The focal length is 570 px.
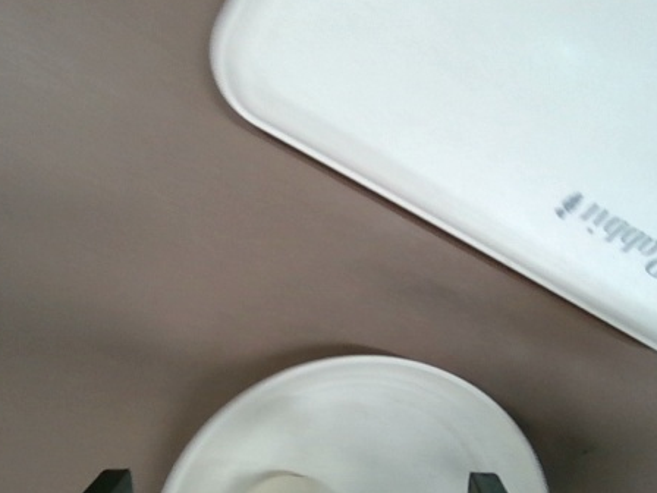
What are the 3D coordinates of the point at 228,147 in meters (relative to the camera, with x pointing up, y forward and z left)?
(0.047, 0.275, 0.048)

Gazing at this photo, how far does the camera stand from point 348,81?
27.6 cm

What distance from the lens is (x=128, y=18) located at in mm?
270

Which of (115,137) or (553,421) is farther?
(553,421)

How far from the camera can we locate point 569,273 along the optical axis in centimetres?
29.1

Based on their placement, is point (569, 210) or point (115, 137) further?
point (569, 210)

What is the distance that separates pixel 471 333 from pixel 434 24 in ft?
0.503

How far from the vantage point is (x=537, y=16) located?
0.938 ft

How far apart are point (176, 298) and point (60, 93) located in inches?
4.24

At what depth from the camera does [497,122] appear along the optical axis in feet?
0.936

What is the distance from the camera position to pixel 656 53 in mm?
293

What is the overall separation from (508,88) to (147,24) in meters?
0.175

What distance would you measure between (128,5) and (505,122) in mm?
187

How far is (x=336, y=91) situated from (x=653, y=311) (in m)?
0.202

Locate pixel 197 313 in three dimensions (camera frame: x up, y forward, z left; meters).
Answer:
(-0.033, 0.275, 0.064)

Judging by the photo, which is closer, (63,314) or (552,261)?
(63,314)

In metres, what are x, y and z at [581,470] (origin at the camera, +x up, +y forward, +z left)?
(-0.122, 0.297, -0.138)

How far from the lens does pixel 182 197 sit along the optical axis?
27.3 centimetres

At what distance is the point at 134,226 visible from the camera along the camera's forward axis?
0.890 ft

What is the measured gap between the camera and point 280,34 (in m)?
0.272

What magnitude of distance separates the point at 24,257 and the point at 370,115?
17.6 centimetres
